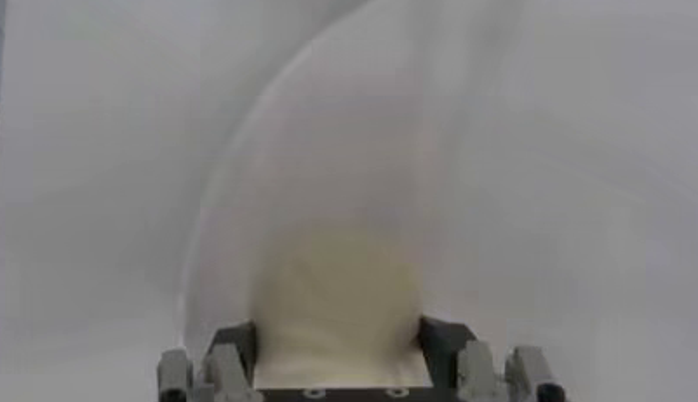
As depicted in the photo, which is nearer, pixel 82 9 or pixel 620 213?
pixel 82 9

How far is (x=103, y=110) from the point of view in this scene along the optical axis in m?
0.244

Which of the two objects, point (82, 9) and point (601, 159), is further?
point (601, 159)

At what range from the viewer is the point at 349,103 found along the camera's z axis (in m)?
0.249

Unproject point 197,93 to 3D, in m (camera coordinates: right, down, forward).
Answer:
(-0.067, -0.047, 0.250)

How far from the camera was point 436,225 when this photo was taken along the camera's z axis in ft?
0.860

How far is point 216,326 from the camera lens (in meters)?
0.255

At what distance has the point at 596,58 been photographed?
0.864 ft

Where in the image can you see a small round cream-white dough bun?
(335, 303)

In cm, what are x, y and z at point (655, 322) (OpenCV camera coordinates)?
(14.5, 5.8, 28.0)

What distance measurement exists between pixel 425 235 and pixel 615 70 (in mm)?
114

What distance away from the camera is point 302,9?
0.255 metres

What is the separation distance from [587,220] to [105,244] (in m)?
0.218

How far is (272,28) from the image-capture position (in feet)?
0.831

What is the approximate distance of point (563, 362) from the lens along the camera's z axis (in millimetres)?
274

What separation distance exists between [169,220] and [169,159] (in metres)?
0.027

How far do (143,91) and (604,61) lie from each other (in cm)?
20.5
